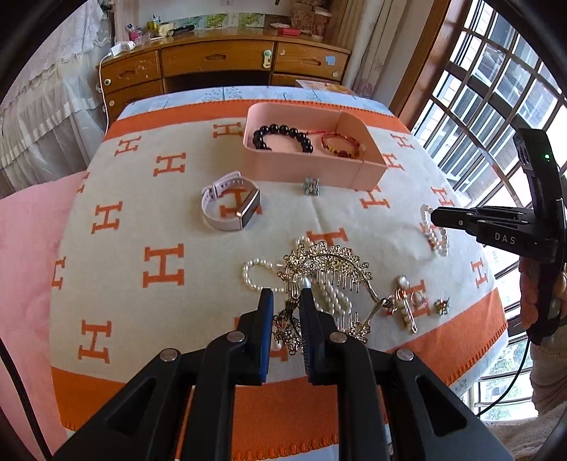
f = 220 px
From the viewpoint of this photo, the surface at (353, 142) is 31.7cm away.
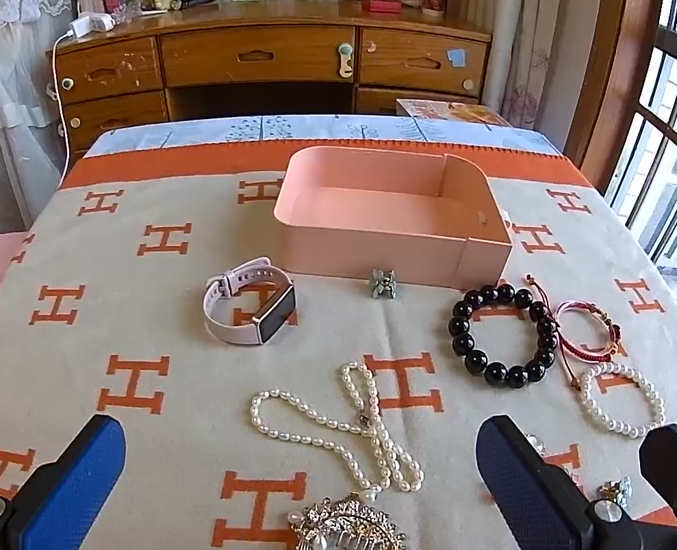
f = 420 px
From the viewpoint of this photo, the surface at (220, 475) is 20.7cm away.
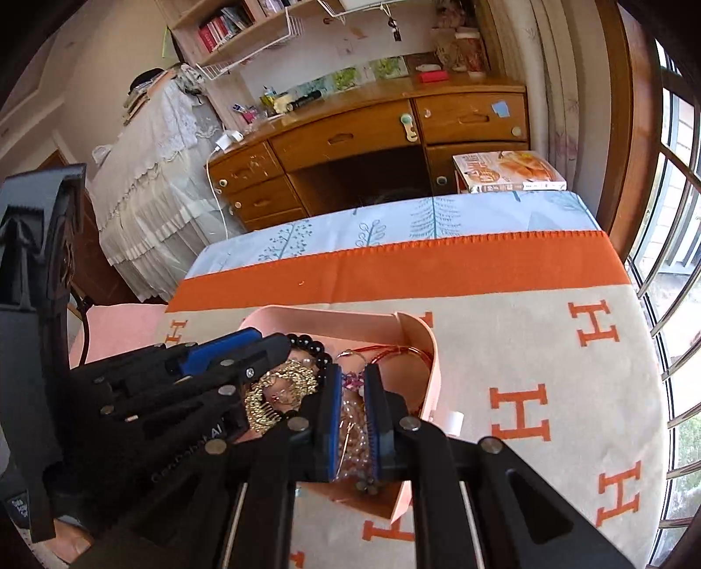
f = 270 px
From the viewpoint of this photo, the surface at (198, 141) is 91.5cm away.
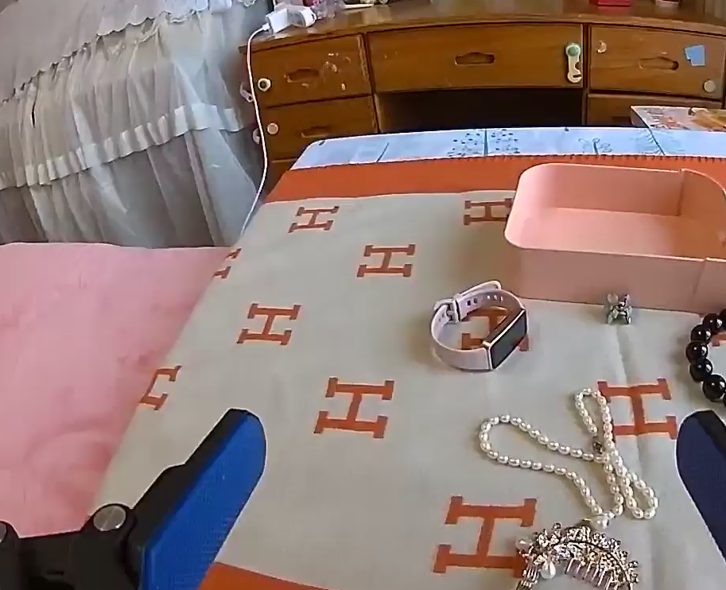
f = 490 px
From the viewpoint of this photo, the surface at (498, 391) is 28.9cm away.
